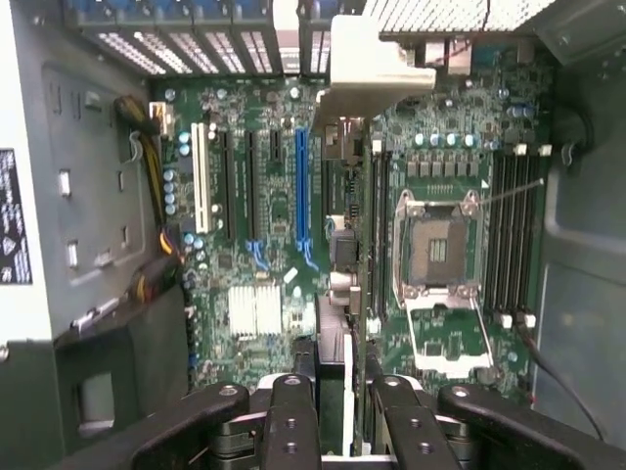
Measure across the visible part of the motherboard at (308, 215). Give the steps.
True span ≈ 31.8 cm
Edge pixels: (166, 210), (541, 224)
Span in the image = √((541 − 166)² + (224 − 210)²) = 375 px
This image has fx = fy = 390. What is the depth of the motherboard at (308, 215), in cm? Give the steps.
Distance = focal length × true span / span in the image = 390 × 31.8 / 375 = 33.1 cm
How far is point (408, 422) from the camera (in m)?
0.086
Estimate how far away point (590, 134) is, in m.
0.277
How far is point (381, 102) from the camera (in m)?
0.098
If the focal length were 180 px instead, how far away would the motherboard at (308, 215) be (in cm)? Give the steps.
Distance = focal length × true span / span in the image = 180 × 31.8 / 375 = 15.3 cm
